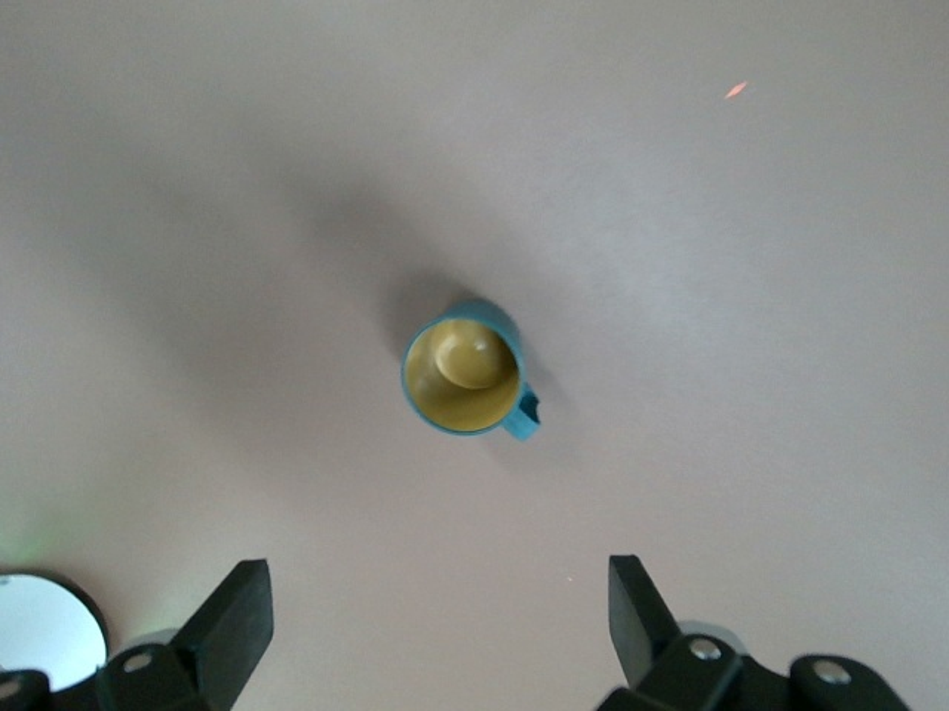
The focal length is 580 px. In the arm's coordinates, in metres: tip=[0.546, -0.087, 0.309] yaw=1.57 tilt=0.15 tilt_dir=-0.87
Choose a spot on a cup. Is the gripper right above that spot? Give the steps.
Cup: pixel (464, 376)
Where the gripper would land: (503, 353)
Offset right in the picture ≈ -0.031 m
Offset up in the picture ≈ -0.019 m
Picture right, in the arm's axes = (cos(yaw), sin(yaw)) = (cos(1.57), sin(1.57)) = (0.001, 1.000)
Picture up, in the arm's axes = (-sin(yaw), cos(yaw)) = (-1.000, 0.001)
Move = offset right × picture right + offset up × picture up = -0.031 × (0.001, 1.000) + (-0.019) × (-1.000, 0.001) = (0.019, -0.031) m
New position = tip + move = (0.546, -0.087) + (0.019, -0.031) = (0.565, -0.118) m
Length of the move = √(0.019² + (-0.031)²) = 0.036 m
Lined up (within 0.02 m)? 0.036 ≥ 0.02, so no
